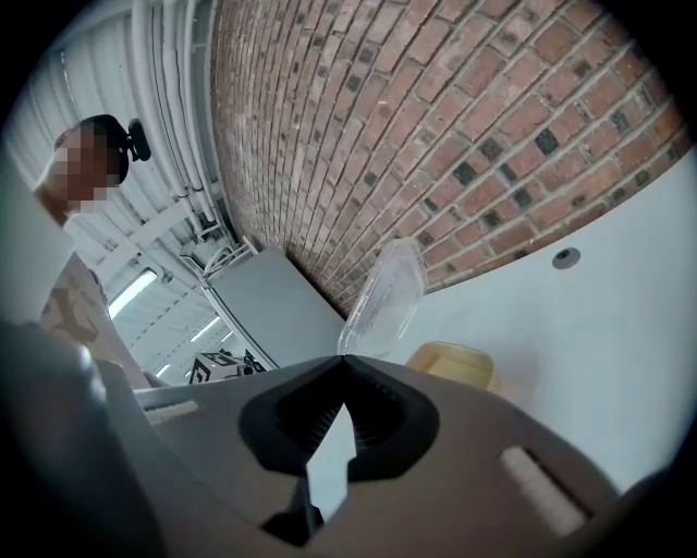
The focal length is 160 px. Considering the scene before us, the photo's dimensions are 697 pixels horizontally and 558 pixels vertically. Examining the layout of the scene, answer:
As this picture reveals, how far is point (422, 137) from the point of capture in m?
0.285

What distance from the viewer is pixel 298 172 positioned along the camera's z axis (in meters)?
0.599

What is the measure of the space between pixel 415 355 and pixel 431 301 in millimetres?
264

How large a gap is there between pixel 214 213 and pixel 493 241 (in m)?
2.277

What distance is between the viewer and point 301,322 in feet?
3.184

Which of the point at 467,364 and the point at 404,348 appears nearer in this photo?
the point at 467,364

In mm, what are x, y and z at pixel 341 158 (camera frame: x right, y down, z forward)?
(-25, -371, 446)

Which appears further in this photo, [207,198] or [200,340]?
[200,340]

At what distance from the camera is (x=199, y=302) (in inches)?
116.91

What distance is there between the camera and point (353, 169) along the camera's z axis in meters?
0.450

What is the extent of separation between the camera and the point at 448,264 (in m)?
0.445

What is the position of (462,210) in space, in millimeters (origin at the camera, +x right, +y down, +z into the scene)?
(270, -160, 332)

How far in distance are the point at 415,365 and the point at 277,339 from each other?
826 millimetres

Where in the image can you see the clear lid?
[383, 301]

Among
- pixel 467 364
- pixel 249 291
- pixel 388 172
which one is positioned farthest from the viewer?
pixel 249 291

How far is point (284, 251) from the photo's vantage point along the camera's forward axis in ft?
4.056

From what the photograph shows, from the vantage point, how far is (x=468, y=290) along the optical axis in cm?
38.0

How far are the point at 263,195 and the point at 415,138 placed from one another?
955 mm
